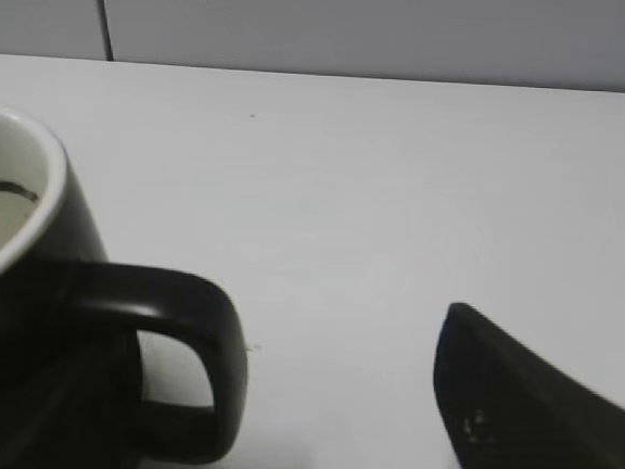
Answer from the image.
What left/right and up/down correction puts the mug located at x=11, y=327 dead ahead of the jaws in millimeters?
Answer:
Left: 46 mm, up: 24 mm.
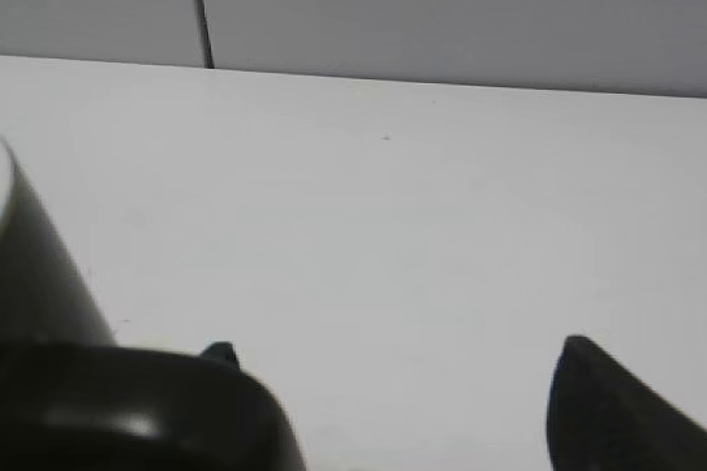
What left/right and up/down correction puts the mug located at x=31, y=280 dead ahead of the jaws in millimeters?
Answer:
Left: 43 mm, up: 40 mm.
